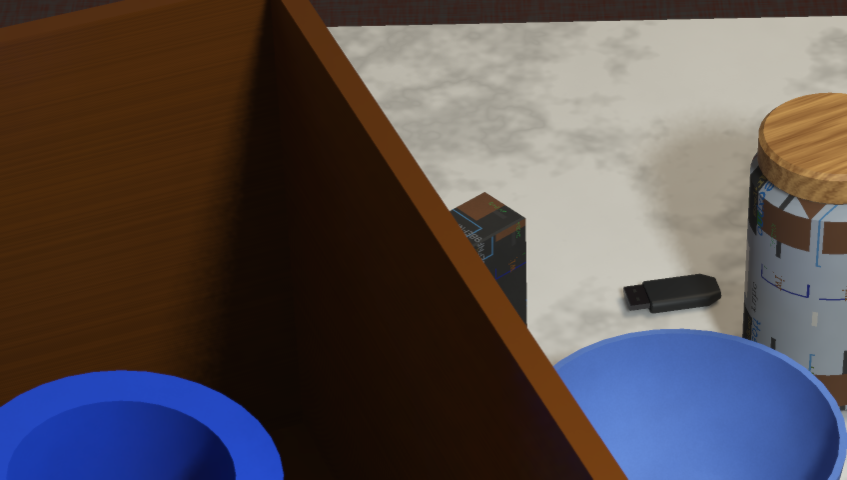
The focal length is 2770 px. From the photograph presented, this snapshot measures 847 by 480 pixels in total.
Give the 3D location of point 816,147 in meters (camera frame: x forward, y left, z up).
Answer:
(1.104, -0.157, 0.037)

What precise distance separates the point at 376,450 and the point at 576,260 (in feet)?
0.753

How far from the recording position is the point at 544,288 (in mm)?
1239

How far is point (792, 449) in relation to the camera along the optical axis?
1112mm

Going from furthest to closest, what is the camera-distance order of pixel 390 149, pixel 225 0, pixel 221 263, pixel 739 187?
1. pixel 739 187
2. pixel 221 263
3. pixel 225 0
4. pixel 390 149

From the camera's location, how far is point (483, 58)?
54.72 inches

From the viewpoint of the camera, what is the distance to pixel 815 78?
1366 millimetres

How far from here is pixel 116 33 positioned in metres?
1.024

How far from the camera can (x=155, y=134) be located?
1056mm

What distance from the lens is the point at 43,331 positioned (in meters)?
1.089

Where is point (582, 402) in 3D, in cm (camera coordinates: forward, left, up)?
(112.5, -6.5, -6.6)

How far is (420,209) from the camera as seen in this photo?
0.918 metres

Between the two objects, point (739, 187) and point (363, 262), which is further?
point (739, 187)

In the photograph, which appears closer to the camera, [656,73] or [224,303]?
[224,303]

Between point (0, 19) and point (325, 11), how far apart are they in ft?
1.122

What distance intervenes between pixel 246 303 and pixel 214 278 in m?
0.021

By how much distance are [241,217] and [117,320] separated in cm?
6.5
